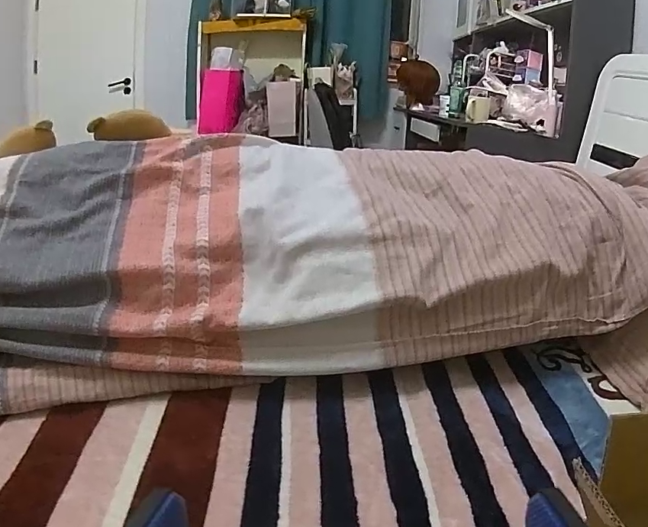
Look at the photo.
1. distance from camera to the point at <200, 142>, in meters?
Around 0.678 meters
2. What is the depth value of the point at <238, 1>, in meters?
Around 2.456 meters
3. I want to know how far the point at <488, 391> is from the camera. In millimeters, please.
Around 550 millimeters
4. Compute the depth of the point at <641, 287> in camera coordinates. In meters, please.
Around 0.499 meters
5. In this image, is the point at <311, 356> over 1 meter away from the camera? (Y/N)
N
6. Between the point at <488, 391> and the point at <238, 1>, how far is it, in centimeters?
Around 268.6 centimeters
